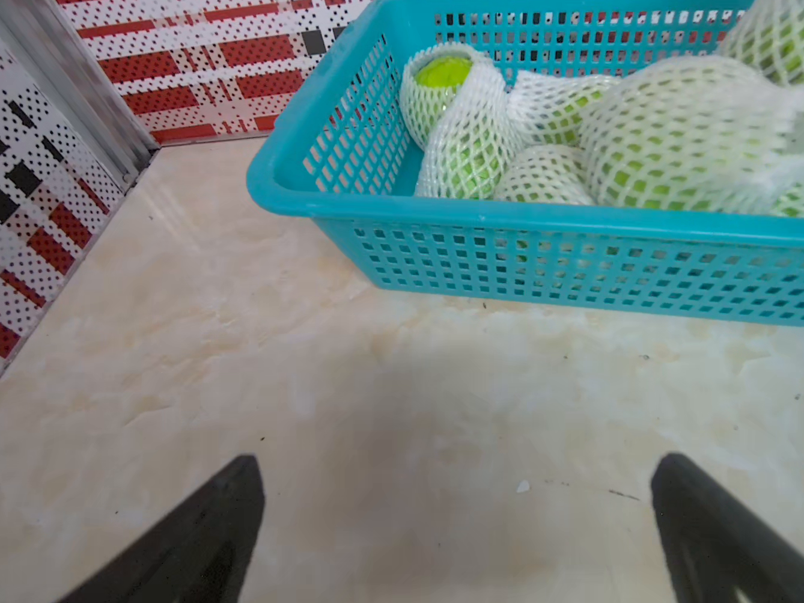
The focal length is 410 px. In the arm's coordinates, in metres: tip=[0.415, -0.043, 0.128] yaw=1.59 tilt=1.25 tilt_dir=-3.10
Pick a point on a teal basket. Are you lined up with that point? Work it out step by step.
Teal basket: pixel (784, 271)
Where the gripper would land if it went straight down: (478, 572)
Offset right in the picture ≈ 0.150 m
Offset up in the picture ≈ 0.094 m
Picture right, in the arm's axes = (cos(yaw), sin(yaw)) = (cos(1.59), sin(1.59)) = (-0.019, 1.000)
Picture up, in the arm's axes = (-sin(yaw), cos(yaw)) = (-1.000, -0.019)
Move = offset right * picture right + offset up * picture up = 0.150 * (-0.019, 1.000) + 0.094 * (-1.000, -0.019) = (-0.097, 0.148) m
Goal = tip + move = (0.415, -0.043) + (-0.097, 0.148) = (0.318, 0.105) m
Distance to move = sqrt((-0.097)^2 + 0.148^2) = 0.177 m
Lined up (within 0.02 m)? 0.177 >= 0.02, so no
